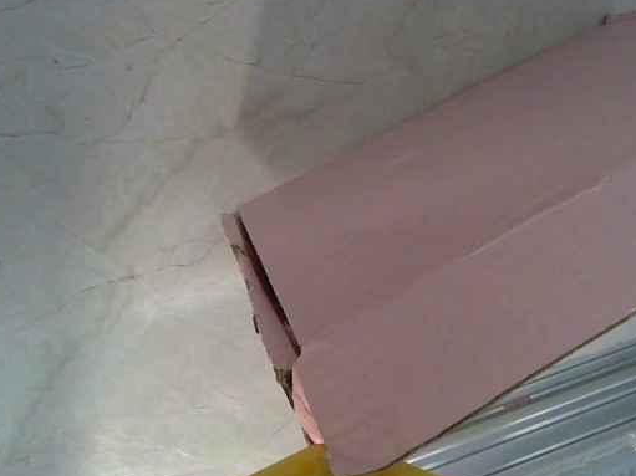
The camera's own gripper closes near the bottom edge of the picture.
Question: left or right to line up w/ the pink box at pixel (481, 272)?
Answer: right

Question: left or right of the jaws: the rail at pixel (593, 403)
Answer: right

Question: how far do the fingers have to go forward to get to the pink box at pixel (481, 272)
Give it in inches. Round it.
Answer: 1 in

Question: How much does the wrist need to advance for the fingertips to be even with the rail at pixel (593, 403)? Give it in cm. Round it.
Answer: 21 cm

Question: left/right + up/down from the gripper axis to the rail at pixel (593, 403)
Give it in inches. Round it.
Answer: right by 7 in / down by 6 in

